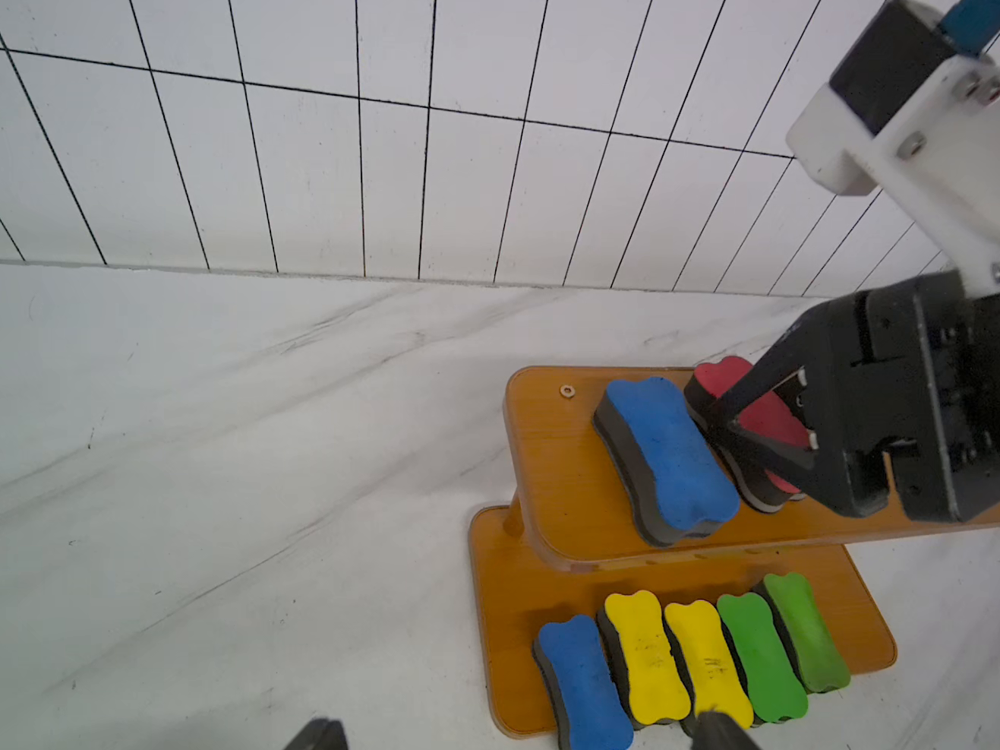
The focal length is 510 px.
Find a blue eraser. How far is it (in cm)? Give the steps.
Location: (594, 723)
Edges: (550, 698), (612, 681)
Size in the image = sqrt((612 - 550)^2 + (698 - 681)^2) = 64 px
Physical size: about 3.5 cm
Distance from the camera = focal length * physical size / size in the image = 510 * 3.5 / 64 = 27.9 cm
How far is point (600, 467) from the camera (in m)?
0.225
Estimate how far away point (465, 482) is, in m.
0.372
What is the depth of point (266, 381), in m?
0.384
